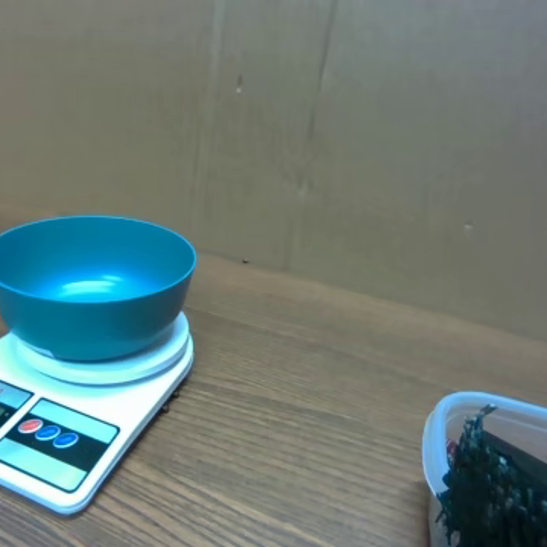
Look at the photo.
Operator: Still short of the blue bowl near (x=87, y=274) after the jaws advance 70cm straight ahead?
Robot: No.
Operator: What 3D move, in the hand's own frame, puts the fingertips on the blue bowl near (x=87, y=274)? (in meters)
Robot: The gripper should go 0.122m to the left, 0.122m down and 0.344m forward.
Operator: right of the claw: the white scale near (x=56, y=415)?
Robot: No.
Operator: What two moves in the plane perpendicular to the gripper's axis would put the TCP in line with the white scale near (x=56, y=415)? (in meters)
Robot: It's 0.111m to the left and 0.161m down.
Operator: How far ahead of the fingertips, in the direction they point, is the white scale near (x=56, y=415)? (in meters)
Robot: 0.195m along the approach axis.
